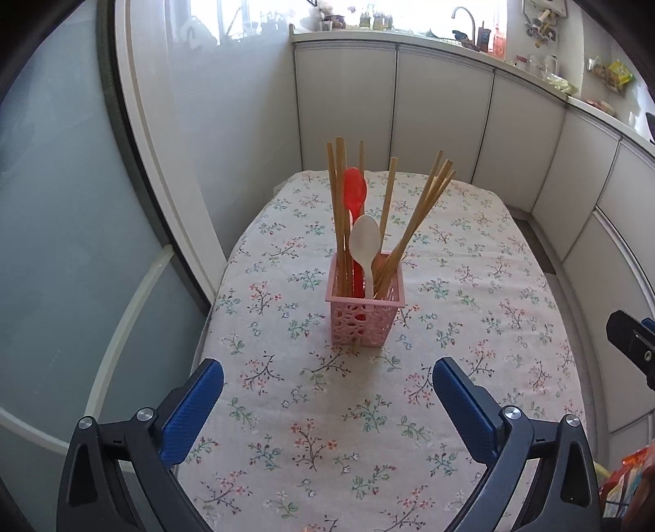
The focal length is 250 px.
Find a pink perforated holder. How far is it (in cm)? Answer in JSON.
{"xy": [367, 320], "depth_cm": 26.6}
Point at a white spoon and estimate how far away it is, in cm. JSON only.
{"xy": [364, 241], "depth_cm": 25.4}
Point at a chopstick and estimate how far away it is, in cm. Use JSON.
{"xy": [394, 159], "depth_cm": 24.7}
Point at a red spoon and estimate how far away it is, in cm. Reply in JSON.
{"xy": [353, 180], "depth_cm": 24.5}
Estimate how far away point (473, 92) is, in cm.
65.0
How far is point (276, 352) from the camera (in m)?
0.31
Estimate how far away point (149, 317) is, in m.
0.24
